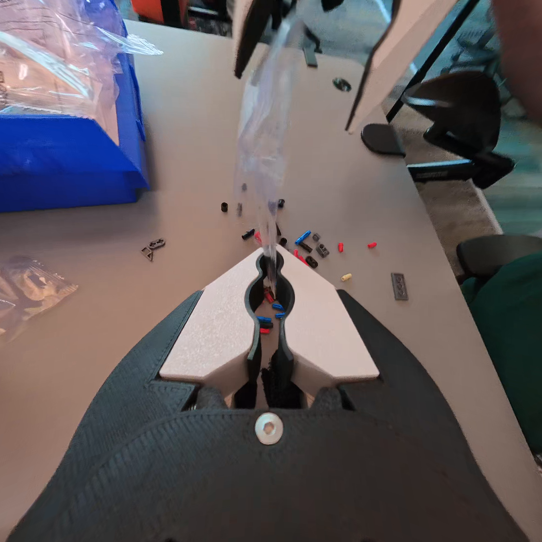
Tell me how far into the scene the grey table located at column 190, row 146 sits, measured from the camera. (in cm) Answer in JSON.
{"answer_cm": 27.6}
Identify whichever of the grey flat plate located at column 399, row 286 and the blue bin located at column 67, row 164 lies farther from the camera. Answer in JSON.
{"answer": "grey flat plate"}
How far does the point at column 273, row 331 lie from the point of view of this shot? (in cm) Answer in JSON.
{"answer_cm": 22.1}
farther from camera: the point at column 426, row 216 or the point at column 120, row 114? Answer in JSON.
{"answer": "point at column 426, row 216"}
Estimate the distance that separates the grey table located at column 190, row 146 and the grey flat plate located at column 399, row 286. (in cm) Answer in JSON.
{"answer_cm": 30.1}
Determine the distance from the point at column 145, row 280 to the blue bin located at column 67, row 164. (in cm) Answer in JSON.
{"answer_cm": 10.4}
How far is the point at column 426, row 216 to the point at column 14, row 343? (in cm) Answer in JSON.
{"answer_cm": 46.4}
